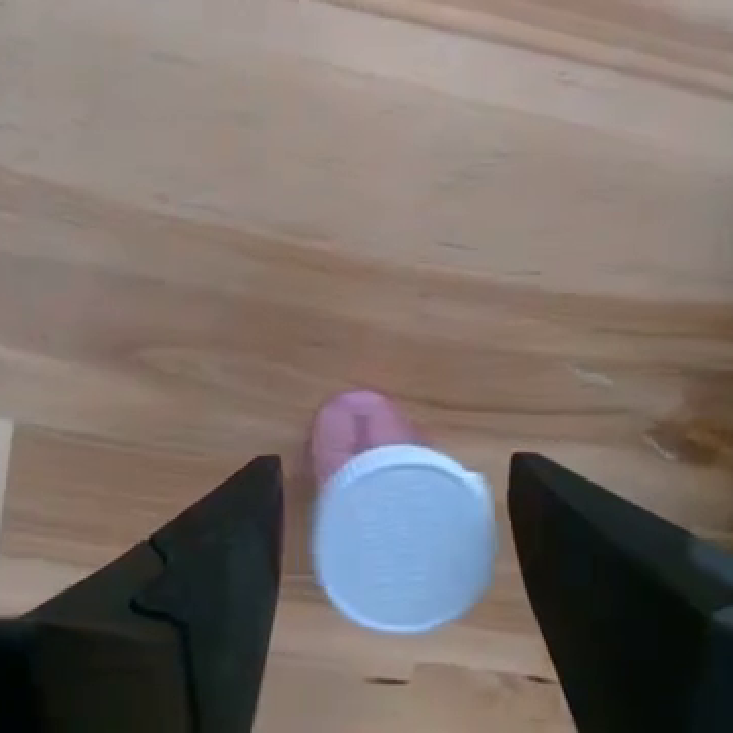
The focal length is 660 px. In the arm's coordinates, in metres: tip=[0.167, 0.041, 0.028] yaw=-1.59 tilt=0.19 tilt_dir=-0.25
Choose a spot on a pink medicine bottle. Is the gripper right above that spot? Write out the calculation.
Pink medicine bottle: pixel (396, 534)
Where the gripper would land: (408, 478)
Gap right in the image: about -0.004 m
Gap up in the image: about -0.001 m
Image right, in the arm's axes = (cos(yaw), sin(yaw)) = (cos(-1.59), sin(-1.59)) = (-0.019, -1.000)
Image up, in the arm's axes = (-sin(yaw), cos(yaw)) = (1.000, -0.019)
Move = gap right * image right + gap up * image up = -0.004 * (-0.019, -1.000) + (-0.001) * (1.000, -0.019) = (-0.001, 0.004) m
New position = tip + move = (0.167, 0.041) + (-0.001, 0.004) = (0.166, 0.045) m
Length of the move = sqrt((-0.001)^2 + 0.004^2) = 0.004 m
Lined up (within 0.02 m)? 0.004 < 0.02, so yes
